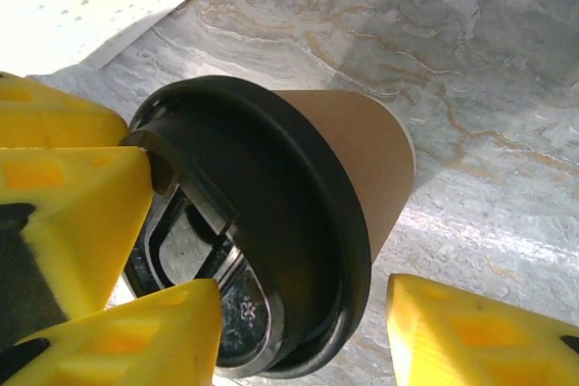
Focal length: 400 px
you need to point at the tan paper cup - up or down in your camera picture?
up
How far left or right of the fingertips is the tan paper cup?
right by 1.9 cm
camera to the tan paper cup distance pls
approx. 12.6 cm
